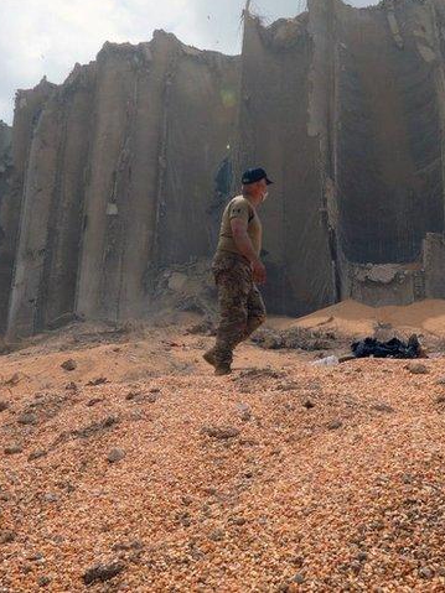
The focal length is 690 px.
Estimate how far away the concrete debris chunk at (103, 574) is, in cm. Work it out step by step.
Edge pixels: (81, 576), (124, 568)
Real size ≈ 13.3 cm
Apparent size = √((124 − 81)² + (576 − 568)²) = 44 px
Distance = focal length × real size ÷ apparent size = 690 × 13.3 ÷ 44 = 208.6 cm
